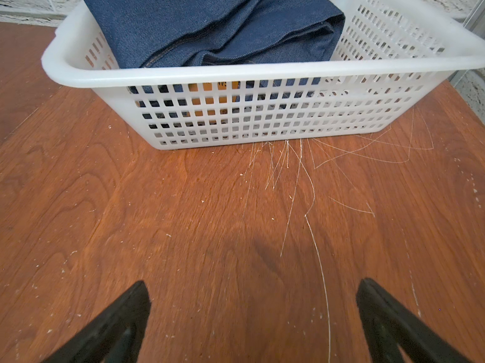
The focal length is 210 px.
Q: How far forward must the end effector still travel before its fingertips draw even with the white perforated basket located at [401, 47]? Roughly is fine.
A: 21 centimeters
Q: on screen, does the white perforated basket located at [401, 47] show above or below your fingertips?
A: above
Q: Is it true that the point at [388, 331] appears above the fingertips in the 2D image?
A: no
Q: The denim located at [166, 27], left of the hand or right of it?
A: left
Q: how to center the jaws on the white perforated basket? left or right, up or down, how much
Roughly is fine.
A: 17 centimeters right, 10 centimeters up
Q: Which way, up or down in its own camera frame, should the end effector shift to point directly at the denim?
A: up
